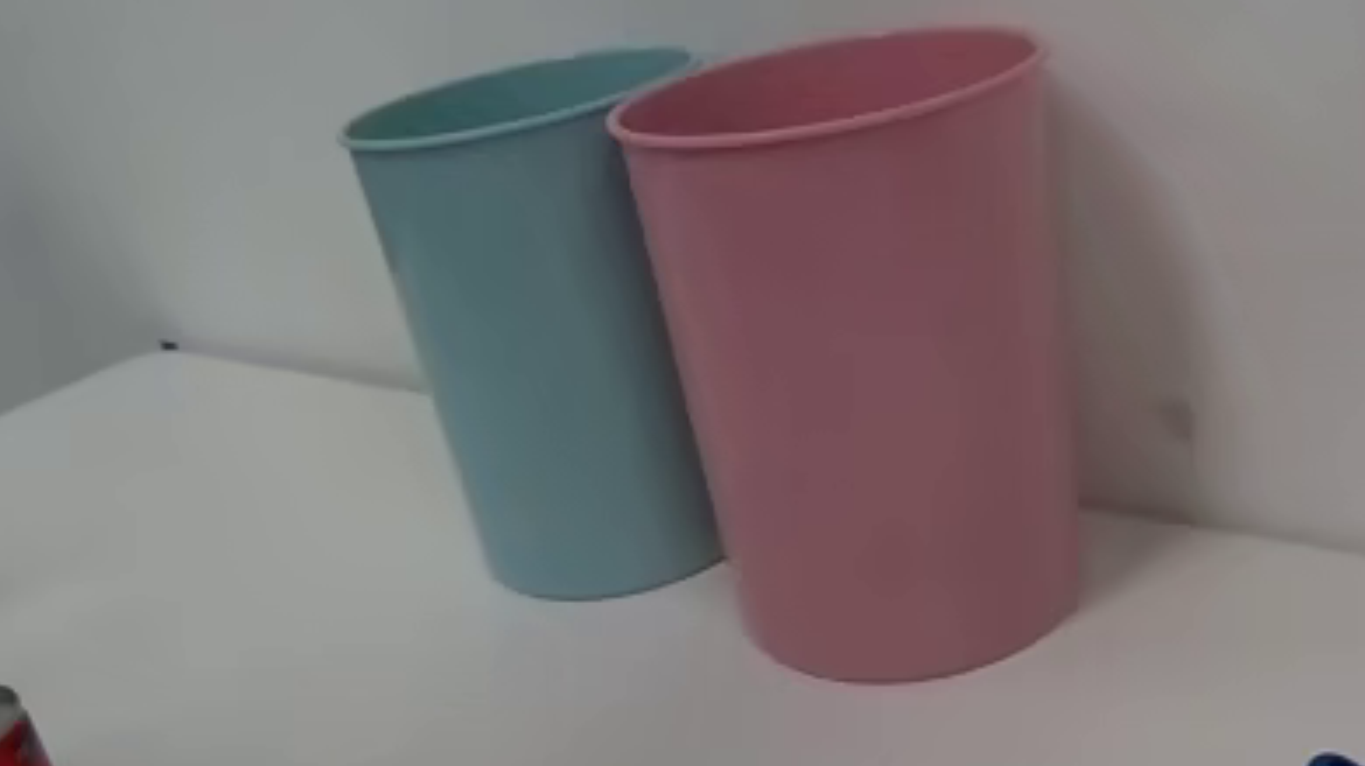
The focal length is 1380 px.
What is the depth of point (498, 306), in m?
0.578
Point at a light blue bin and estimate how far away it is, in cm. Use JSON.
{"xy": [516, 246], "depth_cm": 56.3}
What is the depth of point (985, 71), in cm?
55.2
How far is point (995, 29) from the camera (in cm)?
54.8
